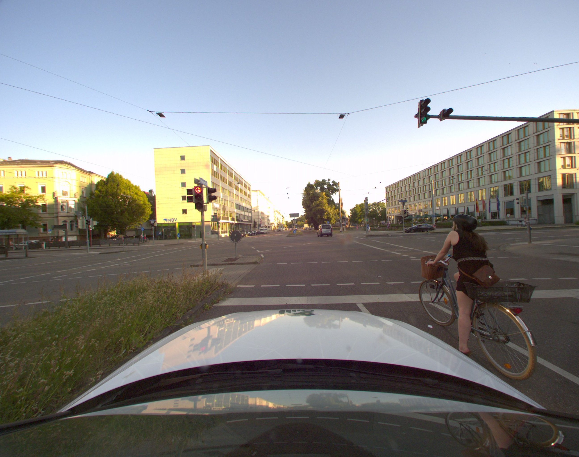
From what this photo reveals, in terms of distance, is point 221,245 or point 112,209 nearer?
point 221,245

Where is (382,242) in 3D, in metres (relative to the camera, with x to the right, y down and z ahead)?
(7.69, 1.28, 18.63)

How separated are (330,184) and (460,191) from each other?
4211cm

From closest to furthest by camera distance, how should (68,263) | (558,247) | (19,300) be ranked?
(19,300) < (558,247) < (68,263)

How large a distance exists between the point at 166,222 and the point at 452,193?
8775 centimetres

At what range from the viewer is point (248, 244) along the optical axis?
23096mm

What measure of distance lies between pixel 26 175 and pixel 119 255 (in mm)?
54678

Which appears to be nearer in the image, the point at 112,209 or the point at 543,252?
the point at 543,252

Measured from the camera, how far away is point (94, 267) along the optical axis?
12.1 metres

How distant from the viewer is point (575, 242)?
13.1 meters

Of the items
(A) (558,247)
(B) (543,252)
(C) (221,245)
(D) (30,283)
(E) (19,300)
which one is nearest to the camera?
(E) (19,300)

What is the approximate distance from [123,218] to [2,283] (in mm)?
43531

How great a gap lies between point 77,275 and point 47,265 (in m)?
7.64

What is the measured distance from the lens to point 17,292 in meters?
7.11

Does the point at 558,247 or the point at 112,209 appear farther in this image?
the point at 112,209

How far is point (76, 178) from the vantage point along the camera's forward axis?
155ft

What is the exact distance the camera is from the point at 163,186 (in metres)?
53.6

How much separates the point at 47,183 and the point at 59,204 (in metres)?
5.01

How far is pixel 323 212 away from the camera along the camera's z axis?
201 ft

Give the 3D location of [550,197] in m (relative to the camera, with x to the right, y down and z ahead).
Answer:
(53.56, -6.13, 45.08)

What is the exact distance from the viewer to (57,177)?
145 feet

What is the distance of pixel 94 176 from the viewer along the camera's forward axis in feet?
168

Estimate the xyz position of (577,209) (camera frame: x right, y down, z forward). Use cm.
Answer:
(5735, -351, 4367)
